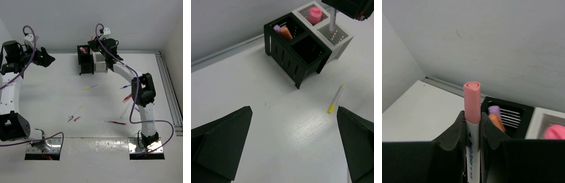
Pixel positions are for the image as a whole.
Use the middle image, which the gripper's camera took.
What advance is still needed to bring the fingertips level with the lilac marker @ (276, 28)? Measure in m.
0.346 meters more.
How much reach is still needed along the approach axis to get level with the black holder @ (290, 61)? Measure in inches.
Roughly 10.5 inches ahead of the tips.
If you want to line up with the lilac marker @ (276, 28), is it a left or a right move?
I'm going with left.
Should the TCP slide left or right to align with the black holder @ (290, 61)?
Confirmed: left.
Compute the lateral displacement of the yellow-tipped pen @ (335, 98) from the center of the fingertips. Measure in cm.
13.5 centimeters to the right, more or less.
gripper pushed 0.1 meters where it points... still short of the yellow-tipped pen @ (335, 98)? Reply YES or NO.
YES
